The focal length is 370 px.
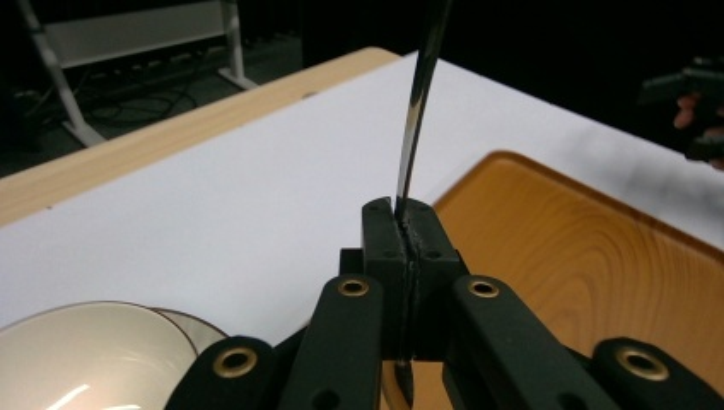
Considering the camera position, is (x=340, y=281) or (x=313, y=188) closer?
(x=340, y=281)

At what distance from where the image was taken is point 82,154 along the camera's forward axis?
0.398 m

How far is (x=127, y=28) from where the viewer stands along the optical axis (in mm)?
1466

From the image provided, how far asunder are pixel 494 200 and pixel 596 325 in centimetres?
14.8

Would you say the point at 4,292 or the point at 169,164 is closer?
the point at 4,292

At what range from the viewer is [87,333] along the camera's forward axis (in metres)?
0.180

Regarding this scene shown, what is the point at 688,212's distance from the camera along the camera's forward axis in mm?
423

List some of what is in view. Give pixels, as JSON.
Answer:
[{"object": "spoon", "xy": [417, 110]}]

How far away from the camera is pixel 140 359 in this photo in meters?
0.186

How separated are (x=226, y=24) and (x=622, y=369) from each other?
6.586ft

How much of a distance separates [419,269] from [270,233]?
0.263m

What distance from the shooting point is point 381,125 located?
0.479 m

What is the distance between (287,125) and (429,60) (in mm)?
392

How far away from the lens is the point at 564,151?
486 millimetres

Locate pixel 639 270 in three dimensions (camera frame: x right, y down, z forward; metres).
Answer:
(0.258, 0.061, 0.342)

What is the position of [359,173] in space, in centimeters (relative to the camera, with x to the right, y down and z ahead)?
(-0.3, -3.5, 40.2)

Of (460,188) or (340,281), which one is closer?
(340,281)

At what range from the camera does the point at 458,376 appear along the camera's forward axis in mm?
72
